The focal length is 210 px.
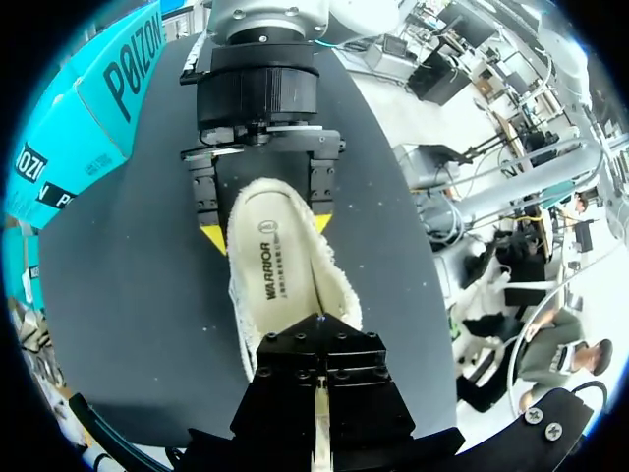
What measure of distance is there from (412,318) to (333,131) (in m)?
0.245

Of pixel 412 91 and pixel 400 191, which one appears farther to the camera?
pixel 412 91

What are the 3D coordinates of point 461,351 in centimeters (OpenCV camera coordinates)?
(114.4, 88.9, 122.2)

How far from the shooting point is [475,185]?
1437mm

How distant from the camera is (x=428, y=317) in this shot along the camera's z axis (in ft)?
0.851

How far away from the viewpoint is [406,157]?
34.43 inches

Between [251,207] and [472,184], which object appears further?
[472,184]

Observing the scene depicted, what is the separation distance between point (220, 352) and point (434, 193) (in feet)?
3.300

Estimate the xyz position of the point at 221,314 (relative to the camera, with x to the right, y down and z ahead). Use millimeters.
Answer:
(-100, 73, 185)

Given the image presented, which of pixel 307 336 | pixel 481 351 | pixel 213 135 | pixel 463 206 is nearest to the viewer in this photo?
pixel 307 336

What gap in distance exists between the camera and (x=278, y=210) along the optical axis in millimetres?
184

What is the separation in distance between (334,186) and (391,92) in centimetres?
186.6

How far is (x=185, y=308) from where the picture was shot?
6.83 inches

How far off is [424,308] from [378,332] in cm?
8.2

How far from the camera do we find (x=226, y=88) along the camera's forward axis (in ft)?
0.225

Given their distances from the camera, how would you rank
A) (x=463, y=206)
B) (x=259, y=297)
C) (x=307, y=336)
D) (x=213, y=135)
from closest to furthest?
(x=307, y=336)
(x=213, y=135)
(x=259, y=297)
(x=463, y=206)

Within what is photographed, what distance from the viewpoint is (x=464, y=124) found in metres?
1.850

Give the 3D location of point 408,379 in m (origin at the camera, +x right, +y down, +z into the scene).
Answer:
(0.128, 0.199, 0.234)

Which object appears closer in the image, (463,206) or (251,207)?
(251,207)

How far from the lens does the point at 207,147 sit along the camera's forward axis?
136 mm

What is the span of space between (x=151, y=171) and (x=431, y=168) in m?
1.118

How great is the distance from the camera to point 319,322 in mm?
98

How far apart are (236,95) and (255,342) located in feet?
0.420
